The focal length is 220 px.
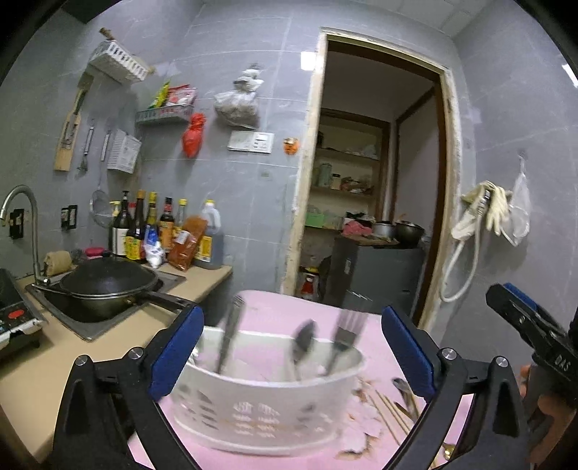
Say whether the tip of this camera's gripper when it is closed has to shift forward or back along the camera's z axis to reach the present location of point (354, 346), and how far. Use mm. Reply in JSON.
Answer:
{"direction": "forward", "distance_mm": 62}

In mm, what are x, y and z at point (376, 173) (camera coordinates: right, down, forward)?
(870, -716, 2054)

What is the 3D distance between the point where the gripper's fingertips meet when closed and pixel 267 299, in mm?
449

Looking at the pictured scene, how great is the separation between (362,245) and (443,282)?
1.790 feet

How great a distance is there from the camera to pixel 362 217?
81.75 inches

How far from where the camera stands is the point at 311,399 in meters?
0.143

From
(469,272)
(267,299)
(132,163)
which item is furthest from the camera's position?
(469,272)

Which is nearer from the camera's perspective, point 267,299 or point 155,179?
point 267,299

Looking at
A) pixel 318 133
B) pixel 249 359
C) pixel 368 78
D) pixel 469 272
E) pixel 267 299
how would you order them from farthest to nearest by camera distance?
pixel 318 133 → pixel 368 78 → pixel 469 272 → pixel 267 299 → pixel 249 359

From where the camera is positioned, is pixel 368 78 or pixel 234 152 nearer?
pixel 234 152

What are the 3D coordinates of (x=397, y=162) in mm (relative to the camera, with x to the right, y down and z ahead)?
(1009, -764, 1818)

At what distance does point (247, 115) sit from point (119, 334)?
79.5cm

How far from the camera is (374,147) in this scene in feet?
6.567

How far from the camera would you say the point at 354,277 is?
1233 millimetres

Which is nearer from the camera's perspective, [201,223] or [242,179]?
[201,223]

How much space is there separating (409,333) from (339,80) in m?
2.218

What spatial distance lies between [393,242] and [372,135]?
4.476 feet

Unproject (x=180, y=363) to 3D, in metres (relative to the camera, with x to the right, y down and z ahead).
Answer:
(-0.048, 0.052, 0.078)

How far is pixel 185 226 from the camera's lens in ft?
2.536

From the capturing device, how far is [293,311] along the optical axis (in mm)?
521

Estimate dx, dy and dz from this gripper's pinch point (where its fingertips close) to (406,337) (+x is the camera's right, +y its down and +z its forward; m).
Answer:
(0.052, 0.006, -0.048)

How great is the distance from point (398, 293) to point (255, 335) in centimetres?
129.3

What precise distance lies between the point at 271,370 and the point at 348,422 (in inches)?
5.33

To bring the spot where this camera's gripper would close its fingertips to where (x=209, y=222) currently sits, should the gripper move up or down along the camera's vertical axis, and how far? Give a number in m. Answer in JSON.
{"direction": "up", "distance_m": 0.113}

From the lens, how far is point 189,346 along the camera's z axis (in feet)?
0.292

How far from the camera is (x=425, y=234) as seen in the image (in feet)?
4.167

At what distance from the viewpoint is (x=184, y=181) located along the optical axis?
0.831m
